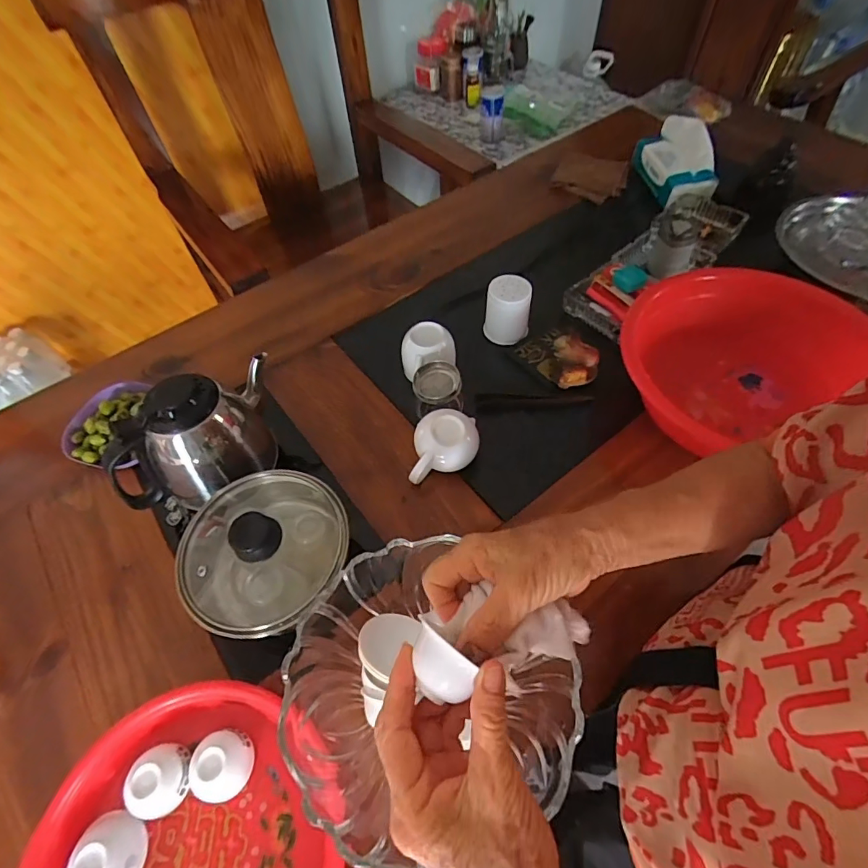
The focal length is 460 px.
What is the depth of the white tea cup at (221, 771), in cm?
41.1
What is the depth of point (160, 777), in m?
0.396
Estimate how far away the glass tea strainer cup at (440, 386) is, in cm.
60.5
